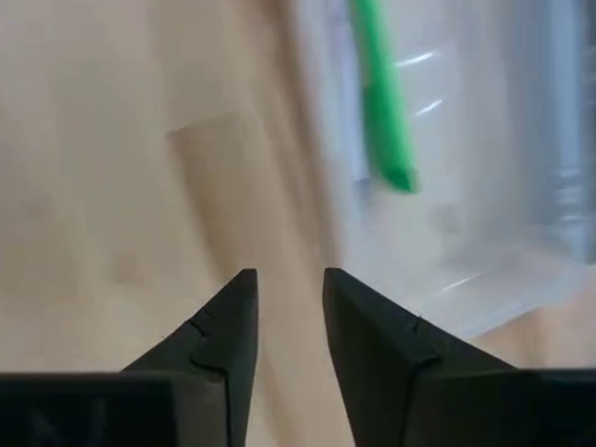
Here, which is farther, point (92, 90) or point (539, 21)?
point (539, 21)

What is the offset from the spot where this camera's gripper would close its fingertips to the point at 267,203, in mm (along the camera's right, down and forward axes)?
(-14, -27, 66)

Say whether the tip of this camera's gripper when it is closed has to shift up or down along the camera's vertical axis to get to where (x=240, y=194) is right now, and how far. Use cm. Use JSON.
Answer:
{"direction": "up", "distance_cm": 3.0}

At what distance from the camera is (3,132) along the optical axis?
5.14 inches

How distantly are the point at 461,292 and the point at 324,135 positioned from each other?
0.120 meters

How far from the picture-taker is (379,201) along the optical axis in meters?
0.201

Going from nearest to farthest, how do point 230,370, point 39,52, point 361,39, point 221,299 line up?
point 230,370
point 221,299
point 39,52
point 361,39

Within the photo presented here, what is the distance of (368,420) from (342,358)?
1.5 cm

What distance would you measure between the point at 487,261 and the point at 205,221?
0.163 meters

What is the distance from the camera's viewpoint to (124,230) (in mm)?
151

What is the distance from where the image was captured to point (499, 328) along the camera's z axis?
25.3cm

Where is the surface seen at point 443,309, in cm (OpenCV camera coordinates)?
(7.9, 4.7, 22.7)

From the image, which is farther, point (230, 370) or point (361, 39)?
point (361, 39)

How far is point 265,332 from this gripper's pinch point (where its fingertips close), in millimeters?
80

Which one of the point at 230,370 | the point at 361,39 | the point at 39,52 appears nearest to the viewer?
the point at 230,370

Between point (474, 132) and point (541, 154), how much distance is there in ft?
0.125

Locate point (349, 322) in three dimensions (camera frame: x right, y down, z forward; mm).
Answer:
(11, 21, 88)

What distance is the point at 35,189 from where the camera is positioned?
0.136 m

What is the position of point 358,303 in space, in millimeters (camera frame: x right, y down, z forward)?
(12, 17, 85)

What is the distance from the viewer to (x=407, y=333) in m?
0.073

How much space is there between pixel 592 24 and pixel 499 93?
0.081 meters

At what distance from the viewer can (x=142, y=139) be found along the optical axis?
0.151 metres

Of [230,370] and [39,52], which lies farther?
[39,52]

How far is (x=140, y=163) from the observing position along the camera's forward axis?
0.152 meters

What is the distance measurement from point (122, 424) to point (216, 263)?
0.137 m

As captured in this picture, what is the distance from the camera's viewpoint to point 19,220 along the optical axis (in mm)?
134

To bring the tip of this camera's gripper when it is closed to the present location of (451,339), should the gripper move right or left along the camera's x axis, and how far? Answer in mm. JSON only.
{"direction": "right", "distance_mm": 26}
